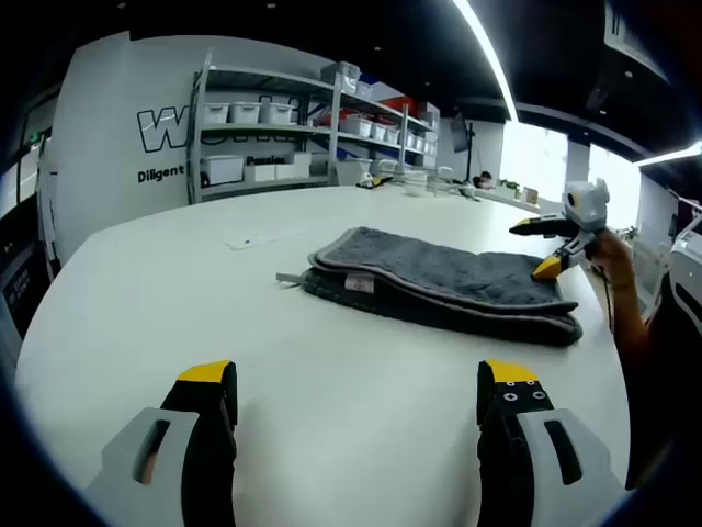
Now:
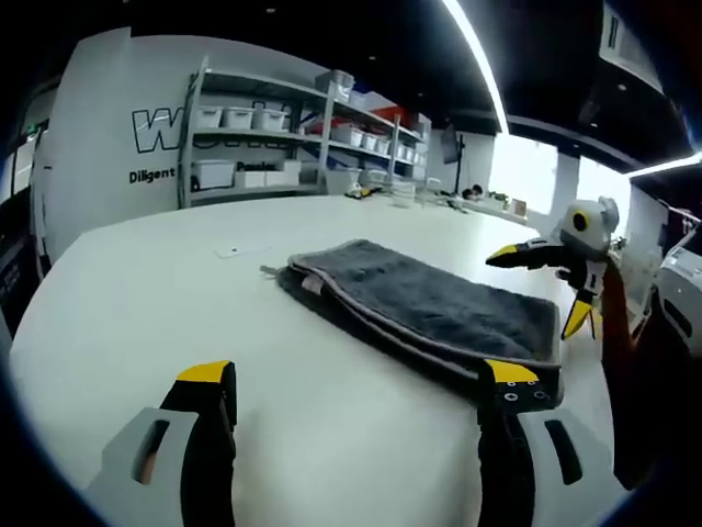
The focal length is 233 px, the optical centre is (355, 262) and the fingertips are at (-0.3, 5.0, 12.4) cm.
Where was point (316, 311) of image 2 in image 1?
[331, 298]
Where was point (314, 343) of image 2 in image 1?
[328, 332]
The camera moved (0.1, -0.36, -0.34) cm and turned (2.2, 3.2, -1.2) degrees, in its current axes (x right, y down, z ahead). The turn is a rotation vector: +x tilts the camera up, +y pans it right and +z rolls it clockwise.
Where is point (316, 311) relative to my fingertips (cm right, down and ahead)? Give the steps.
In image 1: (331, 298)
Lens distortion: small
With the camera's turn undone = (331, 298) rotated by (-2.2, -3.2, 1.2) degrees = (317, 307)
Parallax in y = 307 - 311 = -4 px, too small to triangulate
Depth by eye ~ 24.5 cm
Right of the camera = (x - centre x) * depth / focal length = (316 - 355) * 24.5 / 233 = -4.1 cm
Down from the camera = (y - centre y) * depth / focal length = (311 - 262) * 24.5 / 233 = 5.2 cm
From the fingertips = (right, down, depth) - fingertips = (-4.1, 5.2, 24.5) - (-0.3, 5.0, 12.4) = (-3.8, 0.2, 12.1) cm
Between the fingers? no
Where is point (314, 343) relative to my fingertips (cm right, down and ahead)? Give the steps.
In image 1: (328, 332)
Lens distortion: small
With the camera's turn undone = (328, 332) rotated by (-2.2, -3.2, 1.2) degrees = (313, 342)
Parallax in x = 313 - 314 = -1 px, too small to triangulate
Depth by eye ~ 19.9 cm
Right of the camera ~ -3.7 cm
Down from the camera ~ 7.3 cm
From the fingertips = (right, down, depth) - fingertips = (-3.7, 7.3, 19.9) - (-0.3, 5.0, 12.4) = (-3.4, 2.3, 7.5) cm
Between the fingers? no
